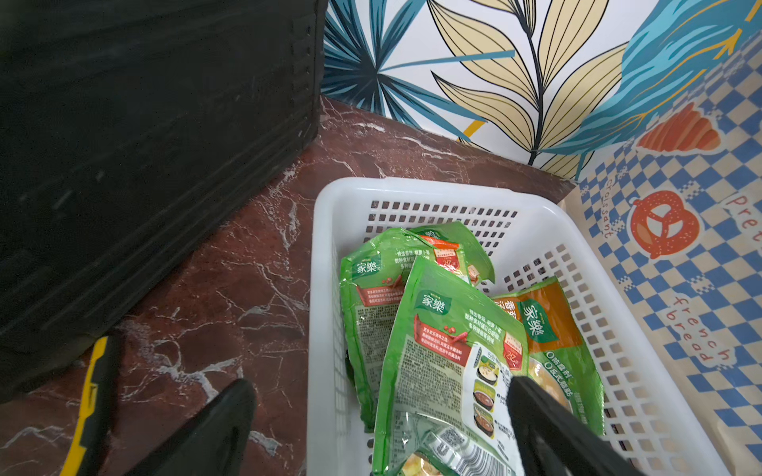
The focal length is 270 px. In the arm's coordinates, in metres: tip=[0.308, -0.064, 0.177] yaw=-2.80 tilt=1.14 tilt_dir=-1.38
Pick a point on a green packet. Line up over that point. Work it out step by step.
Green packet: pixel (456, 351)
Spot straight below the gripper: (342, 411)
Error right in the image ≈ 0.088 m
Error up in the image ≈ 0.041 m
Image right, in the arm's axes = (cos(yaw), sin(yaw)) = (cos(-2.80), sin(-2.80)) = (-0.942, -0.335)
Image up, in the arm's axes = (-sin(yaw), cos(yaw)) = (0.335, -0.942)
Move = error right * image right + error up * image up = 0.088 * (-0.942, -0.335) + 0.041 * (0.335, -0.942) = (-0.069, -0.068) m
Goal = tip + move = (0.308, -0.064) + (-0.069, -0.068) = (0.239, -0.132) m
Distance to move = sqrt((-0.069)^2 + (-0.068)^2) = 0.097 m
Lined up to begin with (within 0.02 m)? 0.097 >= 0.02, so no
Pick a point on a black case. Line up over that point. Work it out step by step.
Black case: pixel (160, 101)
Spot straight below the gripper: (342, 411)
Error right in the image ≈ -0.135 m
Error up in the image ≈ 0.145 m
Image right, in the arm's axes = (cos(yaw), sin(yaw)) = (cos(-2.80), sin(-2.80)) = (-0.942, -0.335)
Image up, in the arm's axes = (-sin(yaw), cos(yaw)) = (0.335, -0.942)
Move = error right * image right + error up * image up = -0.135 * (-0.942, -0.335) + 0.145 * (0.335, -0.942) = (0.176, -0.091) m
Goal = tip + move = (0.308, -0.064) + (0.176, -0.091) = (0.484, -0.155) m
Distance to move = sqrt(0.176^2 + (-0.091)^2) = 0.198 m
Lined up to begin with (within 0.02 m)? 0.198 >= 0.02, so no
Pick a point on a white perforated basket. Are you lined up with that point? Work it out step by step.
White perforated basket: pixel (533, 242)
Spot straight below the gripper: (342, 411)
Error right in the image ≈ 0.202 m
Error up in the image ≈ 0.157 m
Image right, in the arm's axes = (cos(yaw), sin(yaw)) = (cos(-2.80), sin(-2.80)) = (-0.942, -0.335)
Image up, in the arm's axes = (-sin(yaw), cos(yaw)) = (0.335, -0.942)
Move = error right * image right + error up * image up = 0.202 * (-0.942, -0.335) + 0.157 * (0.335, -0.942) = (-0.138, -0.216) m
Goal = tip + move = (0.308, -0.064) + (-0.138, -0.216) = (0.170, -0.280) m
Distance to move = sqrt((-0.138)^2 + (-0.216)^2) = 0.256 m
Lined up (within 0.02 m)? 0.256 >= 0.02, so no
